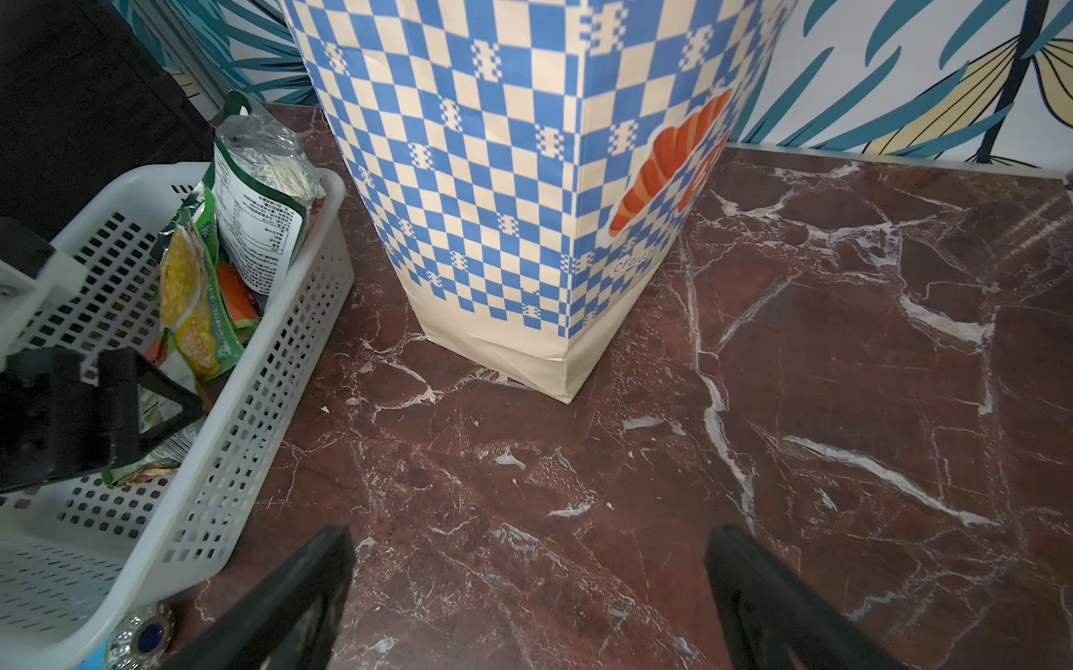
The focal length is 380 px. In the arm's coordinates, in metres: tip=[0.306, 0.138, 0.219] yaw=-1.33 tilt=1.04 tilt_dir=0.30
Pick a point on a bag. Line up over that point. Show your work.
Bag: pixel (531, 127)
Spot straight below the gripper: (559, 575)
Gap right in the image: about 0.003 m
Gap up in the image: about 0.129 m
Image right, in the arm's axes = (cos(yaw), sin(yaw)) = (cos(-1.33), sin(-1.33)) = (0.238, -0.971)
Image up, in the arm's axes = (-sin(yaw), cos(yaw)) = (0.971, 0.238)
Move = gap right * image right + gap up * image up = 0.003 * (0.238, -0.971) + 0.129 * (0.971, 0.238) = (0.126, 0.028) m
New position = tip + move = (0.306, 0.138) + (0.126, 0.028) = (0.432, 0.166) m
Length of the move = sqrt(0.126^2 + 0.028^2) = 0.129 m
Lined up before moving (within 0.02 m)? 0.129 >= 0.02, so no
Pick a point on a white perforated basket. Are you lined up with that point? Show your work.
White perforated basket: pixel (102, 550)
Spot straight below the gripper: (559, 575)
Gap right in the image: about -0.376 m
Gap up in the image: about 0.015 m
Image right, in the arm's axes = (cos(yaw), sin(yaw)) = (cos(-1.33), sin(-1.33)) = (0.238, -0.971)
Image up, in the arm's axes = (-sin(yaw), cos(yaw)) = (0.971, 0.238)
Move = gap right * image right + gap up * image up = -0.376 * (0.238, -0.971) + 0.015 * (0.971, 0.238) = (-0.075, 0.369) m
New position = tip + move = (0.306, 0.138) + (-0.075, 0.369) = (0.231, 0.507) m
Length of the move = sqrt((-0.075)^2 + 0.369^2) = 0.377 m
Lined up (within 0.02 m)? 0.377 >= 0.02, so no
